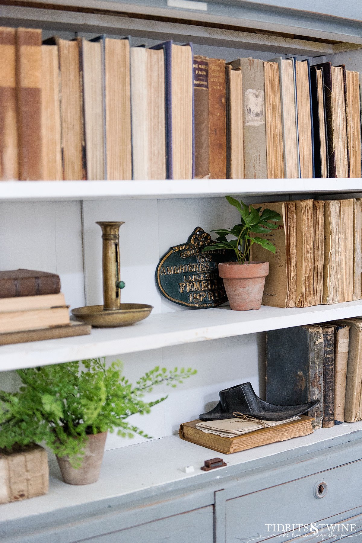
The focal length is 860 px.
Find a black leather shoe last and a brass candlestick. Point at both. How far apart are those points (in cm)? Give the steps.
Black leather shoe last: pixel (252, 406), depth ≈ 146.1 cm
Brass candlestick: pixel (112, 287), depth ≈ 129.9 cm
Gap across the image ≈ 30.2 cm
Depth gap = 146.1 - 129.9 = 16.2 cm
Total distance = √(gap across the image² + depth gap²) = √(30.2² + 16.2²) = 34.3 cm
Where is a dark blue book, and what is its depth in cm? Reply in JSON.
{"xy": [178, 110], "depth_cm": 122.2}
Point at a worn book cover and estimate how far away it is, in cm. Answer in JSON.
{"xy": [29, 103], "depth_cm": 110.3}
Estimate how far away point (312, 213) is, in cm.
143.9
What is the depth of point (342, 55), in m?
1.53
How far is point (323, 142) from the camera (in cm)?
139.0
